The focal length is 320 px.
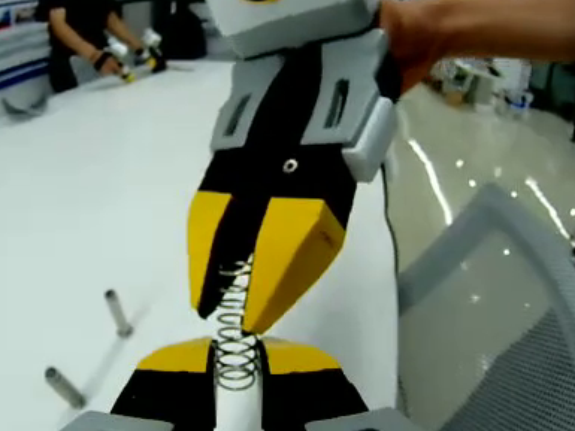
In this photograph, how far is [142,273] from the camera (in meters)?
0.323

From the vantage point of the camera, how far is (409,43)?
160mm

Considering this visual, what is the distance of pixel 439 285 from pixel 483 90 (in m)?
5.877

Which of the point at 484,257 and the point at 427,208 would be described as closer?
the point at 484,257

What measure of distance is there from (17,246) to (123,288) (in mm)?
185

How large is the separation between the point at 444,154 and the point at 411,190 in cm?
105.0

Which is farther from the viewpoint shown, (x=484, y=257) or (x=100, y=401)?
(x=484, y=257)

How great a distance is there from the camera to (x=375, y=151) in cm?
10.9

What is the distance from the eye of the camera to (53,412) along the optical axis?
0.172m

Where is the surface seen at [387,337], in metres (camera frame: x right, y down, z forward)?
(0.105, 0.123, 0.294)

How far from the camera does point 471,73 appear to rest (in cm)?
445.6

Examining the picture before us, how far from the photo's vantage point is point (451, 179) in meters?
2.481

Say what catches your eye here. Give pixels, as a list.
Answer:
- small metal spring (236, 340)

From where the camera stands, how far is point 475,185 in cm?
244.3

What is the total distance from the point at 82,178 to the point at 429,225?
74.93 inches

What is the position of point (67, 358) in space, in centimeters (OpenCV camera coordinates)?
(-19.2, 13.9, 21.8)

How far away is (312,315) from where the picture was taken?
31.1cm

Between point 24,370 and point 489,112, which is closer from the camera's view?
point 24,370
